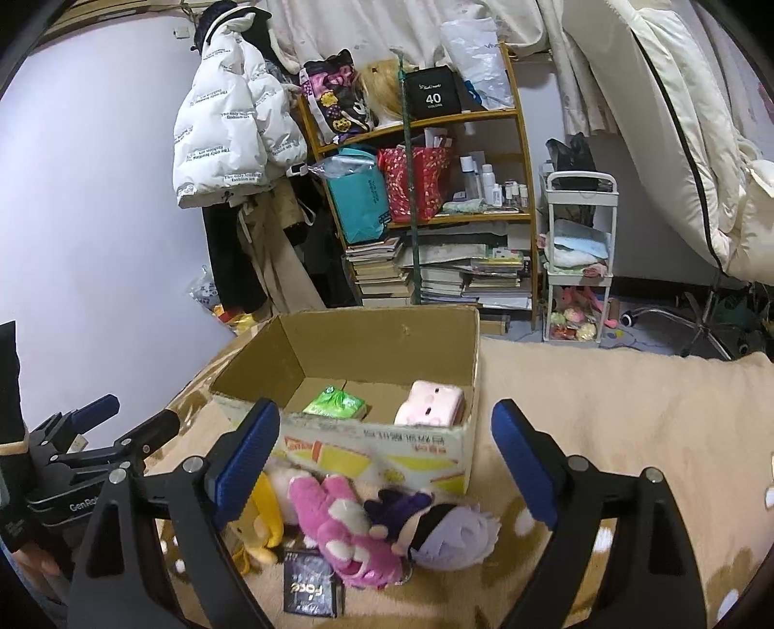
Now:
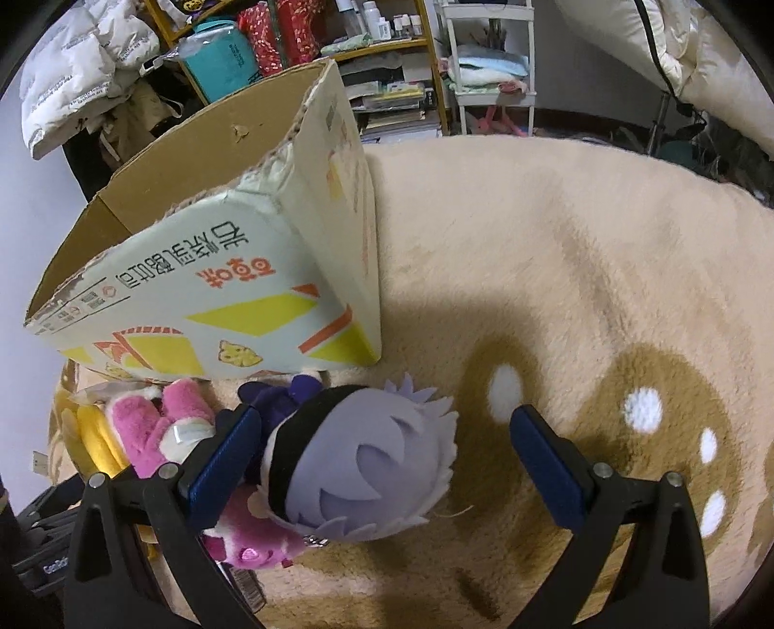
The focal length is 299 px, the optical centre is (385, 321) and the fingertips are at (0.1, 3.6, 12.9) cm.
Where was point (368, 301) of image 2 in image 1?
[469, 464]
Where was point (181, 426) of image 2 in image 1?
[346, 503]
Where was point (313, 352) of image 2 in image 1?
[435, 483]
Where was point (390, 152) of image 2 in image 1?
[494, 357]
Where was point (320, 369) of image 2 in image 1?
[432, 491]
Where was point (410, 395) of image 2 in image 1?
[479, 513]
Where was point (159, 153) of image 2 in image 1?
[339, 319]
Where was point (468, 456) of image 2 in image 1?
[501, 542]
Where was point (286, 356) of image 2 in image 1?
[419, 482]
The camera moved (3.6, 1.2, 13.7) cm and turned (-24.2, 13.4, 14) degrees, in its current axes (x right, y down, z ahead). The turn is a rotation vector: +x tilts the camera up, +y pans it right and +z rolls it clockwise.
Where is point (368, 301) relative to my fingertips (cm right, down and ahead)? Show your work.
Same point in image 1: (469, 464)
Lens distortion: too large to triangulate
Estimated depth ≈ 13.3 cm
Right of the camera = (x − centre x) × depth / focal length = (368 − 385) × 13.3 / 299 = -0.8 cm
Down from the camera = (y − centre y) × depth / focal length = (301 − 321) × 13.3 / 299 = -0.9 cm
From the fingertips = (right, down, depth) − fingertips = (-0.8, -0.9, 13.3) − (0.1, 3.6, 12.9) = (-0.9, -4.5, 0.4) cm
Is that point where the fingertips would close? no
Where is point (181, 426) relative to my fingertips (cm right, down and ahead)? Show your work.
Same point in image 1: (346, 503)
Lens distortion: too large to triangulate
Estimated depth ≈ 11.3 cm
Right of the camera ≈ -9.9 cm
Down from the camera ≈ 5.1 cm
From the fingertips = (right, down, depth) − fingertips = (-9.9, 5.1, 11.3) − (0.1, 3.6, 12.9) = (-10.0, 1.5, -1.6) cm
Is that point where the fingertips would close? no
